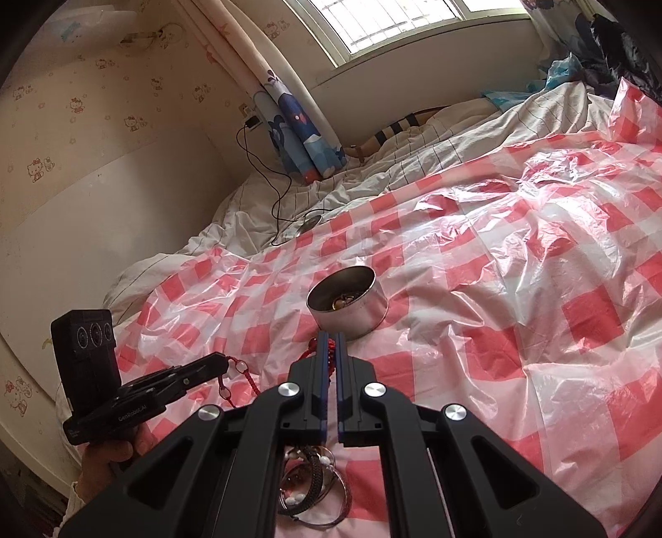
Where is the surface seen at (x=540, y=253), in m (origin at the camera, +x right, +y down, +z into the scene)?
(0.229, -0.019, 0.210)

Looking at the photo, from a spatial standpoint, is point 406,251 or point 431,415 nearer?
point 431,415

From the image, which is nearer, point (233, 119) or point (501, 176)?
point (501, 176)

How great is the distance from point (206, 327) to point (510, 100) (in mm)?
1141

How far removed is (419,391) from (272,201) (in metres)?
0.867

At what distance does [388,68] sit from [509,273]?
1.018 metres

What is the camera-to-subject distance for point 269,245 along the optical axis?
848 millimetres

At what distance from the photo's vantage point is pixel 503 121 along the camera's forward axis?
49.2 cm

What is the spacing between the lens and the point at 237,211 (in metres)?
0.855

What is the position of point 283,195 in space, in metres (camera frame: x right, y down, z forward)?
(-0.181, -0.280, 0.934)

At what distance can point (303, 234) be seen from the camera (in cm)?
67.1

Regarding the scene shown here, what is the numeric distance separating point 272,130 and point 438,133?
612 millimetres

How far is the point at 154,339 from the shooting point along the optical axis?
400mm

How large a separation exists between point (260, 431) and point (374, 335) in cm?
24.6

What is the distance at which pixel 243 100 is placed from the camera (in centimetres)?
101.6

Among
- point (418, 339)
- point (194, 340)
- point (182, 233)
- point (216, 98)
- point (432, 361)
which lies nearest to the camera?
point (432, 361)

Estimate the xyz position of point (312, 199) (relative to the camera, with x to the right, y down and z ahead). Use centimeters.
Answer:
(-6.7, -24.4, 88.2)

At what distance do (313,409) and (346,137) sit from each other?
1120 mm

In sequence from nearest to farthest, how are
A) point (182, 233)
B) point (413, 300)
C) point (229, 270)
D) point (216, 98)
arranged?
point (413, 300), point (229, 270), point (182, 233), point (216, 98)

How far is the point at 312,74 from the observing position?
0.895m

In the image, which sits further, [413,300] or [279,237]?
[279,237]

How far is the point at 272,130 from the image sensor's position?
0.873 m

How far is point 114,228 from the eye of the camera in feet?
2.194
